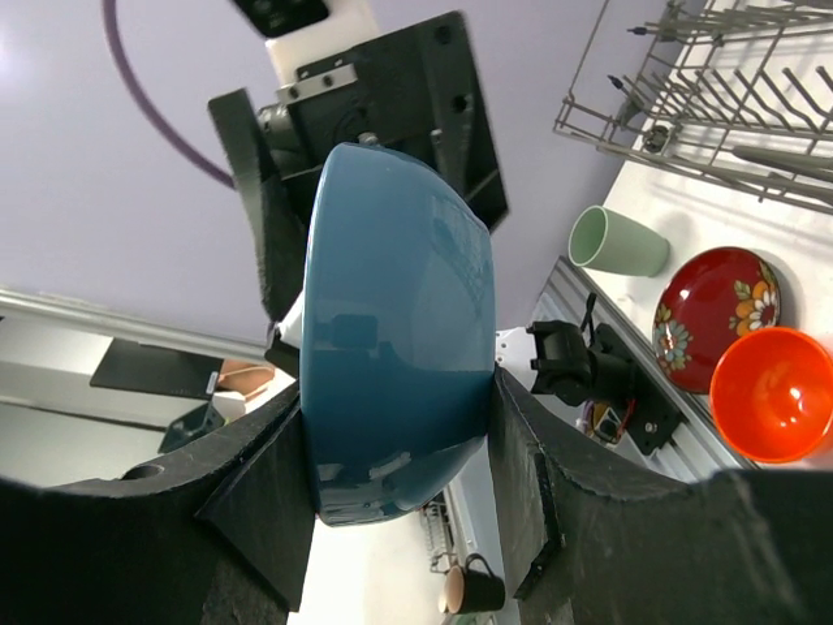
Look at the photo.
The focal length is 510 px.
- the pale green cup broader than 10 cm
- no
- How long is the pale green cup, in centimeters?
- 12.2 cm
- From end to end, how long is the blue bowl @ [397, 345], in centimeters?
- 9.7 cm
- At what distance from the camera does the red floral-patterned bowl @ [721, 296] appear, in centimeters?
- 54.1 cm
